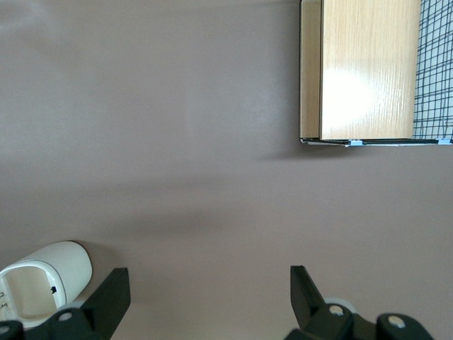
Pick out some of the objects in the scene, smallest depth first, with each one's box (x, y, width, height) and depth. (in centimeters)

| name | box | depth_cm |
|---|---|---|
| light wooden box | [300, 0, 153, 145] | 47.4 |
| white cylindrical container | [0, 242, 92, 85] | 53.9 |

